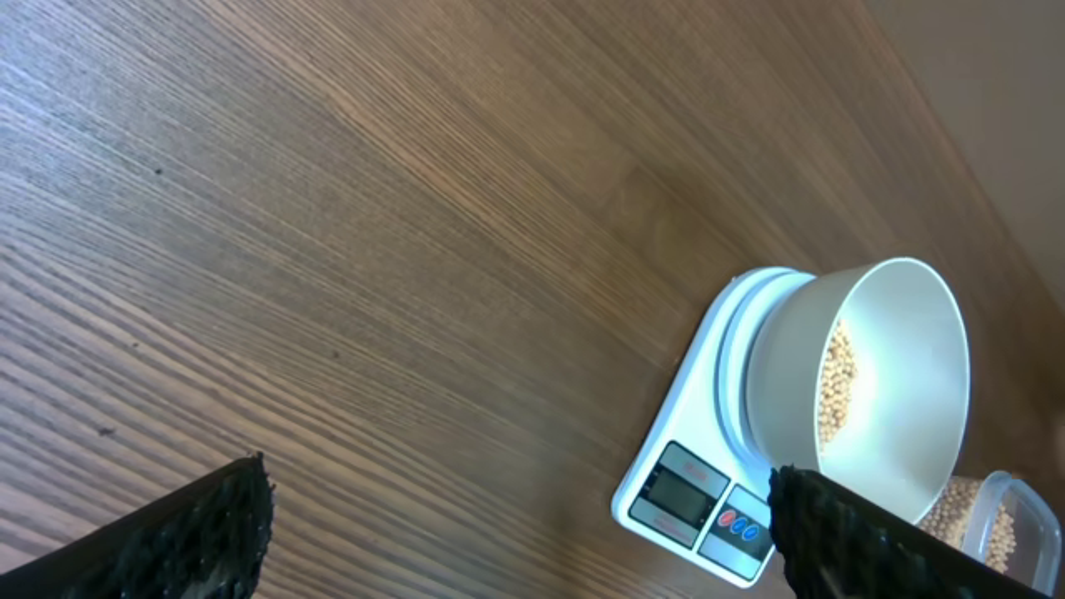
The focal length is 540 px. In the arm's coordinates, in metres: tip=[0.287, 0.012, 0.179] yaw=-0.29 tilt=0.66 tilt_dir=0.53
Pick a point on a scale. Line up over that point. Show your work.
Scale: pixel (714, 386)
Spot straight below the gripper: (347, 371)
Gap right in the picture ≈ 0.228 m
Gap up in the picture ≈ -0.019 m
Picture right, in the arm's axes = (cos(yaw), sin(yaw)) = (cos(-0.29), sin(-0.29)) = (0.958, -0.286)
Picture up, in the arm's axes = (-sin(yaw), cos(yaw)) = (0.286, 0.958)
Move = gap right × picture right + gap up × picture up = 0.228 × (0.958, -0.286) + (-0.019) × (0.286, 0.958) = (0.213, -0.083) m
New position = tip + move = (0.287, 0.012) + (0.213, -0.083) = (0.500, -0.071) m
Length of the move = √(0.213² + (-0.083)²) = 0.229 m
Lined up to begin with (within 0.02 m)? 0.229 ≥ 0.02, so no
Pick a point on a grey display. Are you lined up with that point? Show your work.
Grey display: pixel (681, 490)
Spot straight below the gripper: (347, 371)
Gap right in the picture ≈ 0.205 m
Gap up in the picture ≈ -0.086 m
Picture right, in the arm's axes = (cos(yaw), sin(yaw)) = (cos(-0.29), sin(-0.29)) = (0.958, -0.286)
Picture up, in the arm's axes = (-sin(yaw), cos(yaw)) = (0.286, 0.958)
Move = gap right × picture right + gap up × picture up = 0.205 × (0.958, -0.286) + (-0.086) × (0.286, 0.958) = (0.172, -0.141) m
New position = tip + move = (0.287, 0.012) + (0.172, -0.141) = (0.459, -0.129) m
Length of the move = √(0.172² + (-0.141)²) = 0.222 m
Lined up (within 0.02 m)? 0.222 ≥ 0.02, so no
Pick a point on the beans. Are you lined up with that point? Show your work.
Beans: pixel (836, 391)
Spot straight below the gripper: (347, 371)
Gap right in the picture ≈ 0.329 m
Gap up in the picture ≈ -0.027 m
Picture right, in the arm's axes = (cos(yaw), sin(yaw)) = (cos(-0.29), sin(-0.29)) = (0.958, -0.286)
Picture up, in the arm's axes = (-sin(yaw), cos(yaw)) = (0.286, 0.958)
Move = gap right × picture right + gap up × picture up = 0.329 × (0.958, -0.286) + (-0.027) × (0.286, 0.958) = (0.307, -0.120) m
New position = tip + move = (0.287, 0.012) + (0.307, -0.120) = (0.594, -0.108) m
Length of the move = √(0.307² + (-0.120)²) = 0.330 m
Lined up (within 0.02 m)? 0.330 ≥ 0.02, so no
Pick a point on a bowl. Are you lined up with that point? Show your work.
Bowl: pixel (782, 383)
Spot straight below the gripper: (347, 371)
Gap right in the picture ≈ 0.227 m
Gap up in the picture ≈ -0.010 m
Picture right, in the arm's axes = (cos(yaw), sin(yaw)) = (cos(-0.29), sin(-0.29)) = (0.958, -0.286)
Picture up, in the arm's axes = (-sin(yaw), cos(yaw)) = (0.286, 0.958)
Move = gap right × picture right + gap up × picture up = 0.227 × (0.958, -0.286) + (-0.010) × (0.286, 0.958) = (0.215, -0.075) m
New position = tip + move = (0.287, 0.012) + (0.215, -0.075) = (0.502, -0.063) m
Length of the move = √(0.215² + (-0.075)²) = 0.228 m
Lined up (within 0.02 m)? 0.228 ≥ 0.02, so no
